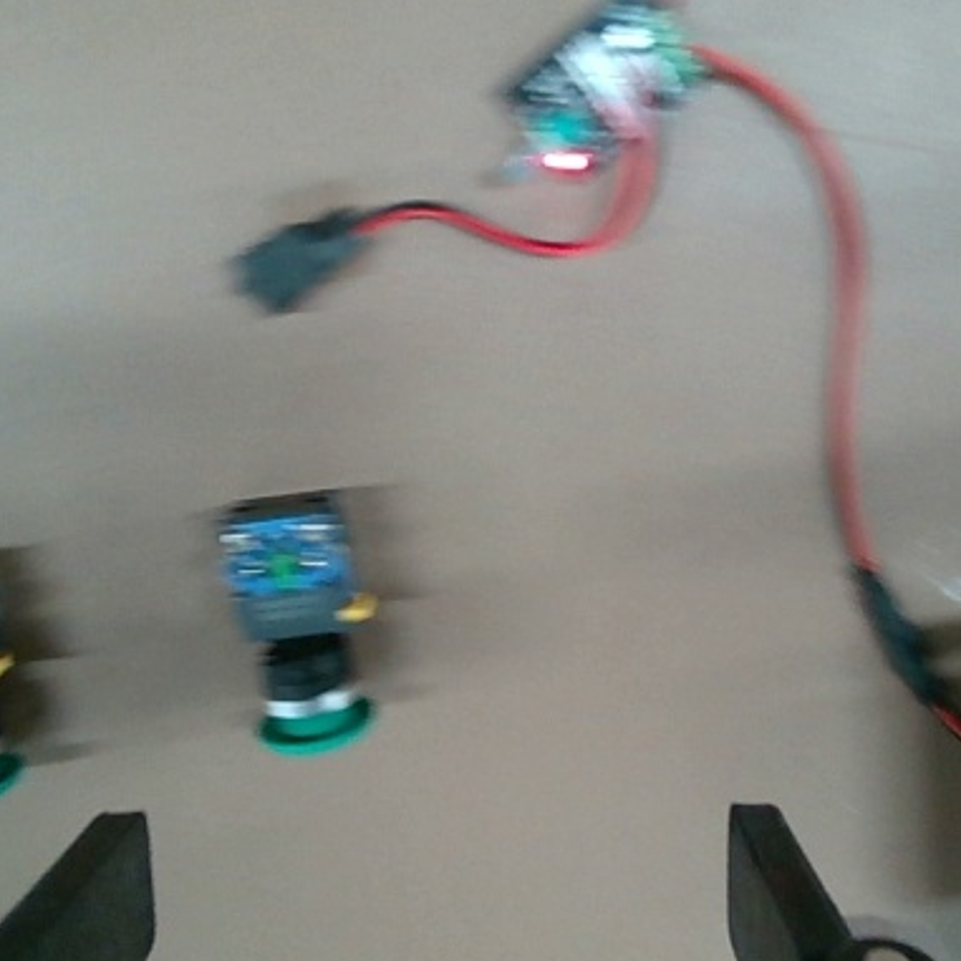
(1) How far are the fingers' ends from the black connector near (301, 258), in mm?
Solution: About 180 mm.
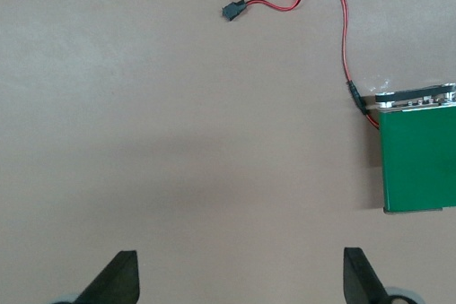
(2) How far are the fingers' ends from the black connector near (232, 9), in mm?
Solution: About 439 mm.
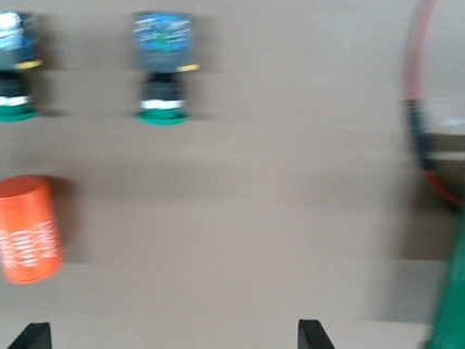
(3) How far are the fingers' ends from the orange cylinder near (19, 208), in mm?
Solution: About 213 mm.
